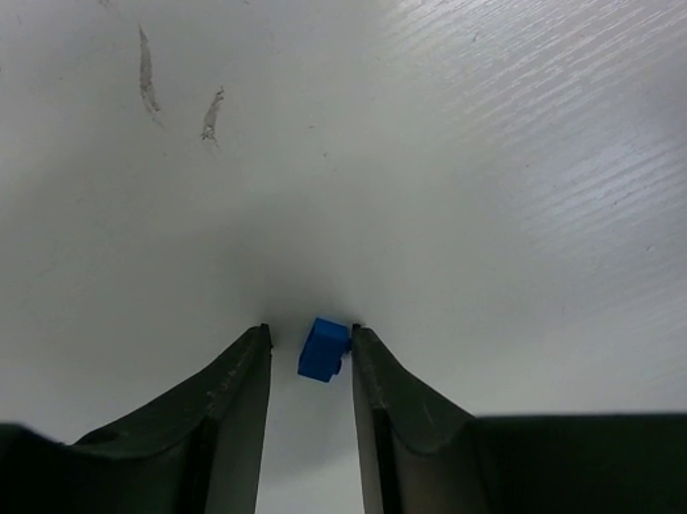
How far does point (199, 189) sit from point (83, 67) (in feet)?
0.122

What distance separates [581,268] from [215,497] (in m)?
0.109

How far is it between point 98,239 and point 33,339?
0.137ft

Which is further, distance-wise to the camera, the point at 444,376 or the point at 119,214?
the point at 444,376

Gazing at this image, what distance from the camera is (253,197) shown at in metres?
0.131

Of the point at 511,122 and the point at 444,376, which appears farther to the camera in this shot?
the point at 444,376

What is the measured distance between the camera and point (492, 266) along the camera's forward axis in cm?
14.0

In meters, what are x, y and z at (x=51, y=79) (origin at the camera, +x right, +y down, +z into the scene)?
(-0.067, -0.041, 0.118)

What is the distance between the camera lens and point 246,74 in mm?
118

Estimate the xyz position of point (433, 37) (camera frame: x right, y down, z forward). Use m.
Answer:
(0.020, -0.048, 0.115)

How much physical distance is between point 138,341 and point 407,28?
0.364 feet

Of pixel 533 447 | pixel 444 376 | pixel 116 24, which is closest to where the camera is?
pixel 533 447

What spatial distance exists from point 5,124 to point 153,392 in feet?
0.279

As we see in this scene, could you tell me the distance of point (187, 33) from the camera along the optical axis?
0.115 meters

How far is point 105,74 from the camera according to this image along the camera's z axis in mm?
118

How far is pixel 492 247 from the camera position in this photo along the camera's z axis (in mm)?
137

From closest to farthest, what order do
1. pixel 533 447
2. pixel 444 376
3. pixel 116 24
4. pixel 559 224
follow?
pixel 533 447 → pixel 116 24 → pixel 559 224 → pixel 444 376

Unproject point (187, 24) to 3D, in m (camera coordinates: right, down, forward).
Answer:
(-0.034, -0.051, 0.114)

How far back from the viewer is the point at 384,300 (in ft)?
0.472

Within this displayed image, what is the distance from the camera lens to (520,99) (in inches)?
4.77

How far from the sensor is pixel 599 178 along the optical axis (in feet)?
0.424

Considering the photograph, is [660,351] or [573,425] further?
[660,351]

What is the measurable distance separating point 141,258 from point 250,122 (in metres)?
0.048
